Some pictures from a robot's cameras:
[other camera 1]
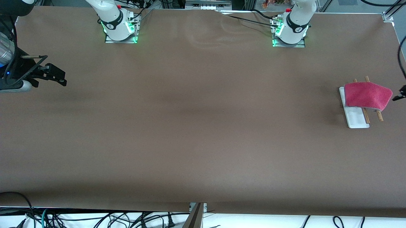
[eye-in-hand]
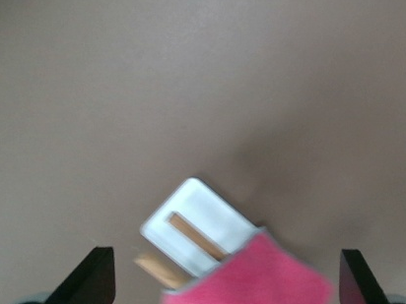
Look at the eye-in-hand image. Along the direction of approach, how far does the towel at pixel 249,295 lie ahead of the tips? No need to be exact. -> 25cm
